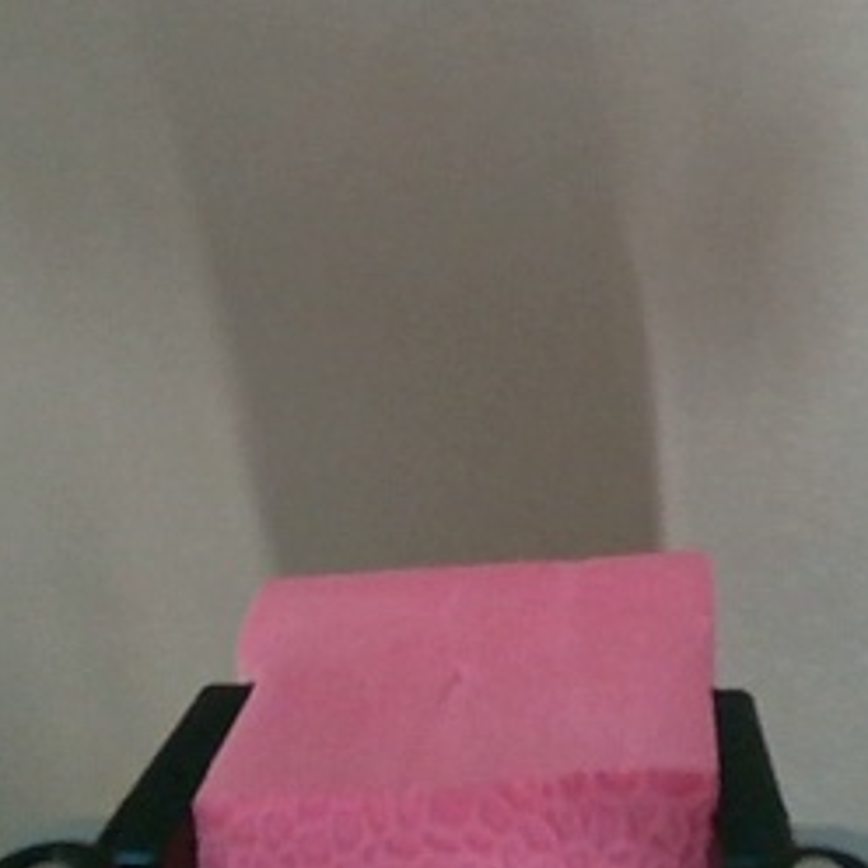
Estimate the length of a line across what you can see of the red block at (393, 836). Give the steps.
Physical size ≈ 4.9 cm
Edge pixels: (197, 836), (715, 836)
Size in pixels = 715 − 197 = 518 px
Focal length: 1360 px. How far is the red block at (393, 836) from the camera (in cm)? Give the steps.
Distance = focal length × physical size / size in pixels = 1360 × 4.9 / 518 = 12.9 cm
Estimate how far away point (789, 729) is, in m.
0.227
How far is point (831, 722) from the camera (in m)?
0.225
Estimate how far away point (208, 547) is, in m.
0.236
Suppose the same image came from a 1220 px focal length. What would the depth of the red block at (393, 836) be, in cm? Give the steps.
Distance = focal length × physical size / size in pixels = 1220 × 4.9 / 518 = 11.5 cm
